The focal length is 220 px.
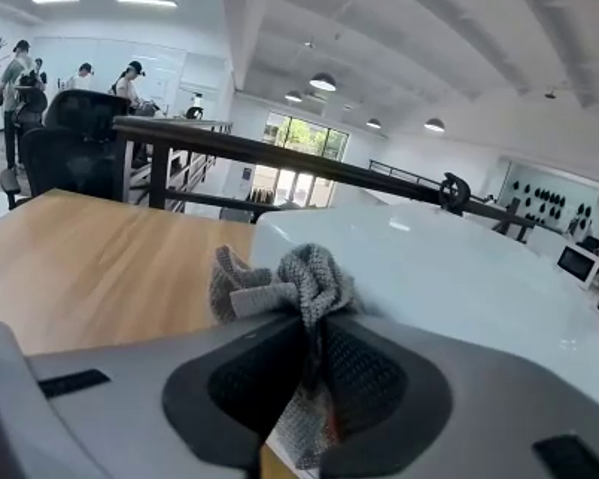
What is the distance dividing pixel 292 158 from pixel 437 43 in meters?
4.72

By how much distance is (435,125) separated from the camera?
168.45 inches

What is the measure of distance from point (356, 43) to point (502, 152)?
426.2 cm

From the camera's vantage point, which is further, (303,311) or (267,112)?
(267,112)

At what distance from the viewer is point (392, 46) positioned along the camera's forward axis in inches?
133.48

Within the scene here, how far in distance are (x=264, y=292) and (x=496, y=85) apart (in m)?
6.43

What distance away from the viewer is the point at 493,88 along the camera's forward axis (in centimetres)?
337.3

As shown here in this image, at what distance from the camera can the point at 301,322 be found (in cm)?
10.4

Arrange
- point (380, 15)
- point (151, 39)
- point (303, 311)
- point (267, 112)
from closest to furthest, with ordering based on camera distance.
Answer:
point (303, 311), point (380, 15), point (151, 39), point (267, 112)

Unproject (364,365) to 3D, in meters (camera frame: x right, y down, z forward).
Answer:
(0.024, 0.049, 0.081)

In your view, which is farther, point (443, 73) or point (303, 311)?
point (443, 73)

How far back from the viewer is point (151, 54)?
350.5 centimetres

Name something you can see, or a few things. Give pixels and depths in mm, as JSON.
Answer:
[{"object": "cloth", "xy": [291, 281], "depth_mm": 110}]

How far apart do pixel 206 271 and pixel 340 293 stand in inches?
17.71

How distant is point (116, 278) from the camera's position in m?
0.38

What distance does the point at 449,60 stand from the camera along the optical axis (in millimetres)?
3157

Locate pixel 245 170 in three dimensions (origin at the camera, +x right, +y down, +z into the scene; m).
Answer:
(-1.414, -1.738, 5.515)

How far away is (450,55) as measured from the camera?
3.00 meters
